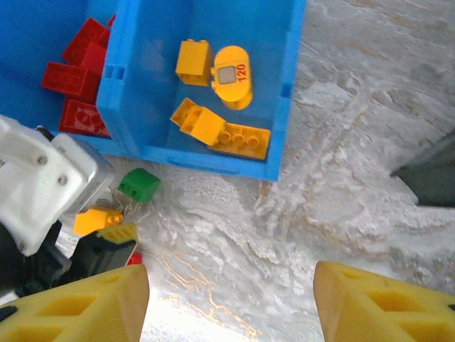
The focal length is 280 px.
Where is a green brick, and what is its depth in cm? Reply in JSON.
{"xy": [139, 184], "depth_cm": 31.6}
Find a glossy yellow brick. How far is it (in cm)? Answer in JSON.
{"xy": [240, 140], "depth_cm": 30.6}
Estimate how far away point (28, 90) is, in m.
0.316
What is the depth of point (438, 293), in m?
0.068
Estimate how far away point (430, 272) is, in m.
0.282
